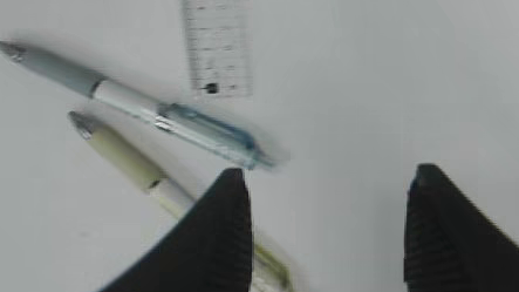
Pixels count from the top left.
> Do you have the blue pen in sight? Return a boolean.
True
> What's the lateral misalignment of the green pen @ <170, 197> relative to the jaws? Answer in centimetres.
I'd say 7.3cm left.
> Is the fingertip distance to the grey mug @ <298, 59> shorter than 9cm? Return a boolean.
I can't see the grey mug here.
